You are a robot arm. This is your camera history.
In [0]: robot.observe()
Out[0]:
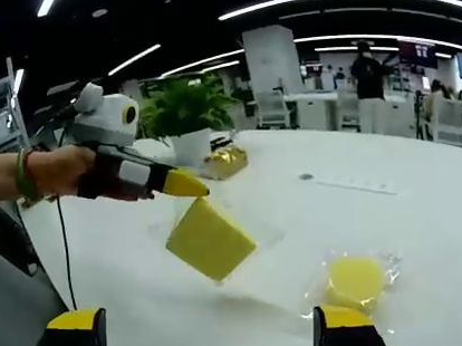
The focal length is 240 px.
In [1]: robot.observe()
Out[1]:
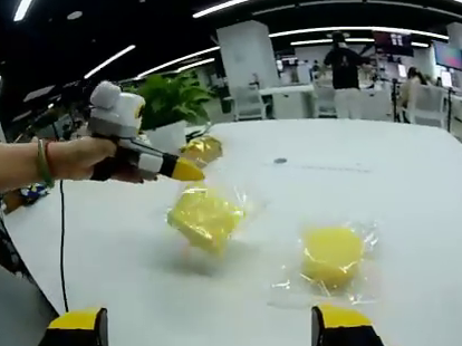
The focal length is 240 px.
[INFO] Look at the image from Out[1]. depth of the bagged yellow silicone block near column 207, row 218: 33.7 centimeters
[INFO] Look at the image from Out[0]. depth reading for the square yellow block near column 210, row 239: 25.8 centimeters
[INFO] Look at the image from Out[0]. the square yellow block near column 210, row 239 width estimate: 8.4 centimeters
